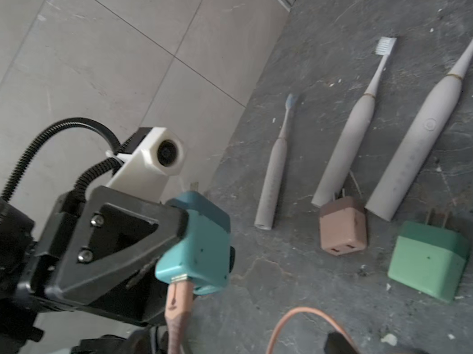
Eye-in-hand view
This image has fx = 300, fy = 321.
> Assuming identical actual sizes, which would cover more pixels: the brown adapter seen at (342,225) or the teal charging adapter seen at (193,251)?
The teal charging adapter
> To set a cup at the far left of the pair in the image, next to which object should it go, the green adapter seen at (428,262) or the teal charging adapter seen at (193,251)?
The teal charging adapter
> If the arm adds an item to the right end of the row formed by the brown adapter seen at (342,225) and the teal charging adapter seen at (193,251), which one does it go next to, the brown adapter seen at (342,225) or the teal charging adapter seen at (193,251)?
The brown adapter
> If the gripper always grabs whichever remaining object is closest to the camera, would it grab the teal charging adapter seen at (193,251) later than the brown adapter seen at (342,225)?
No
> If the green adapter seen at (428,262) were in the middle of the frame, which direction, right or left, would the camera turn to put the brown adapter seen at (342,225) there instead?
Left
